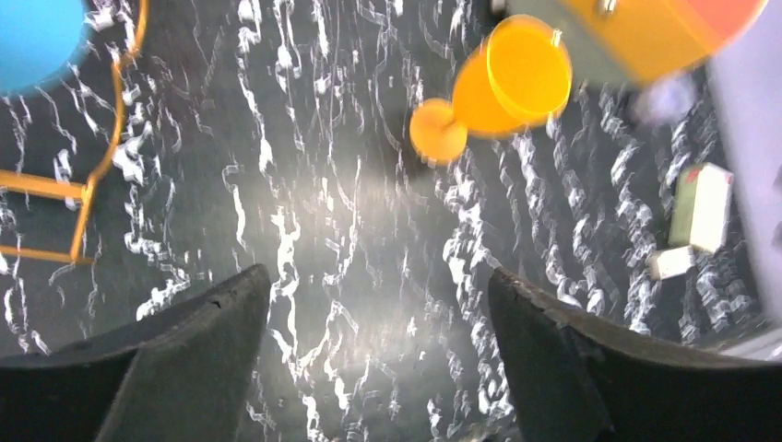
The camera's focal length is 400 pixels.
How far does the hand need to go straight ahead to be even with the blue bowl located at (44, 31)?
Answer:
0.106 m
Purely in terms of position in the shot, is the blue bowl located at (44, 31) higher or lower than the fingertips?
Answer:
higher
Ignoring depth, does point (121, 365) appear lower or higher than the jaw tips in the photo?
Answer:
lower
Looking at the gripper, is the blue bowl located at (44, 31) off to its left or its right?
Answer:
left
